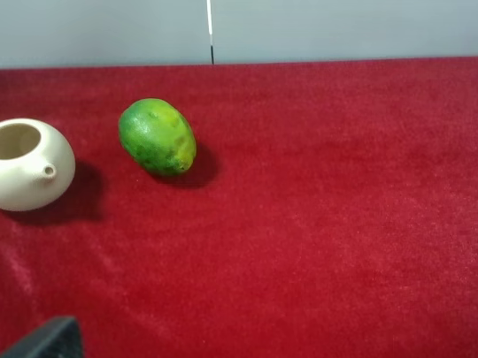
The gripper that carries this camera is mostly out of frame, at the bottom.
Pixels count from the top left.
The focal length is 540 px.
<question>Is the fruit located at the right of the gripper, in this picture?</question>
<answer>no</answer>
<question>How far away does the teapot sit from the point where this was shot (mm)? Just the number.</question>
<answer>451</answer>
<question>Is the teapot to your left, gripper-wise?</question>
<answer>yes</answer>
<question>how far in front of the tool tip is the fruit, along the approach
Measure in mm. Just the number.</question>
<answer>383</answer>
